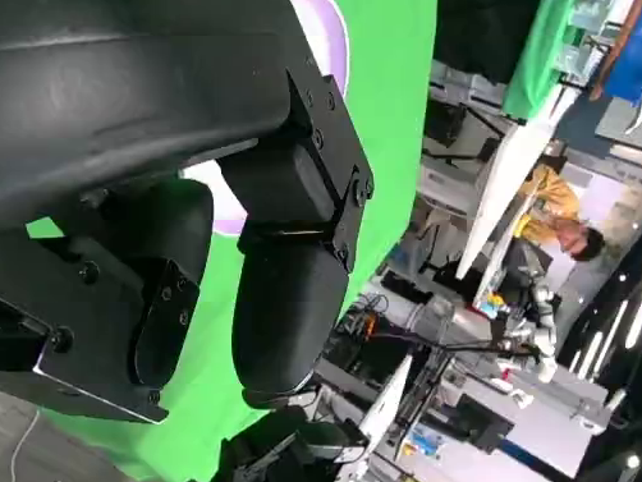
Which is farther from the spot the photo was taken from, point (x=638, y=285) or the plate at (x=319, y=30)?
Point (x=638, y=285) is further.
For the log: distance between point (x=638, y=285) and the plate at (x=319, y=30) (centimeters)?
Estimated: 457.1 cm.
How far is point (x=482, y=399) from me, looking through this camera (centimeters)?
About 285.1 cm.
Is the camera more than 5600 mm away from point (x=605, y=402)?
no
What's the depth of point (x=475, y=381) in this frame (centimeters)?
About 283.1 cm.
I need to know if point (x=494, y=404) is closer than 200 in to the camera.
yes
